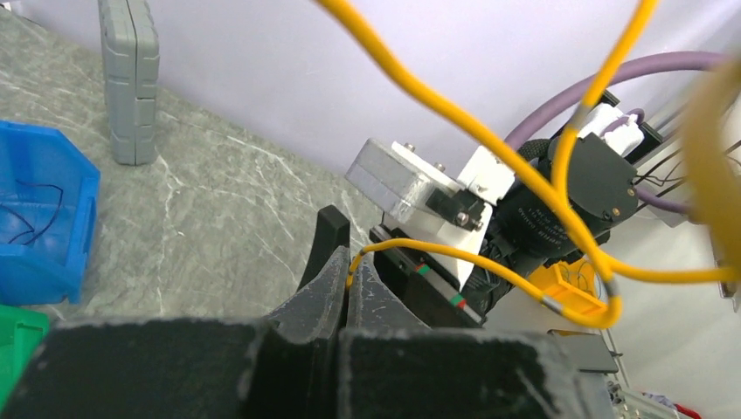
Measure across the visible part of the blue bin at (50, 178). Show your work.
True size: about 17.3 cm
Edge pixels: (50, 128), (50, 303)
Size in the image = 303 - 128 = 175 px
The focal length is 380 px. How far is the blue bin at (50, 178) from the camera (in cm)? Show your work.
Distance = focal length * true size / size in the image = 380 * 17.3 / 175 = 37.6 cm
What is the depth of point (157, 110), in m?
0.612
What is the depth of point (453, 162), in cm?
72.1
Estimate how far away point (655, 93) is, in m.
0.586
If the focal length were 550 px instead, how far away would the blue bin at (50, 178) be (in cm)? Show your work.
Distance = focal length * true size / size in the image = 550 * 17.3 / 175 = 54.4 cm
